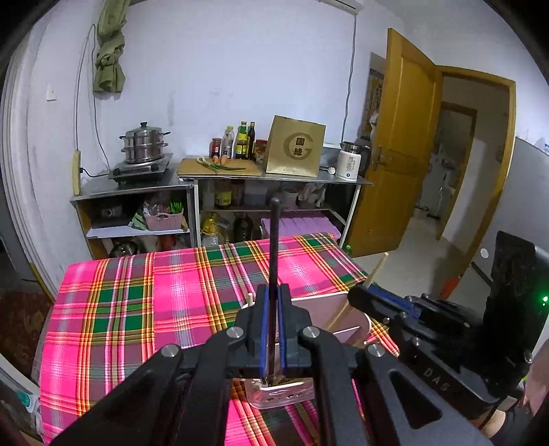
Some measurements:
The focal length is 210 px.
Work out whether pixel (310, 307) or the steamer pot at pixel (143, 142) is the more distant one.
The steamer pot at pixel (143, 142), it's more distant.
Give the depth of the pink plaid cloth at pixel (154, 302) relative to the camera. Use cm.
I'd estimate 35.5 cm.
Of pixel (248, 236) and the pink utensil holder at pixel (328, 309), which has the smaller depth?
the pink utensil holder at pixel (328, 309)
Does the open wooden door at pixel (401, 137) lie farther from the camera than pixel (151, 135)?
yep
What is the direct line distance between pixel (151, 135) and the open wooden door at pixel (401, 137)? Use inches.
About 65.2 in, straight-line.
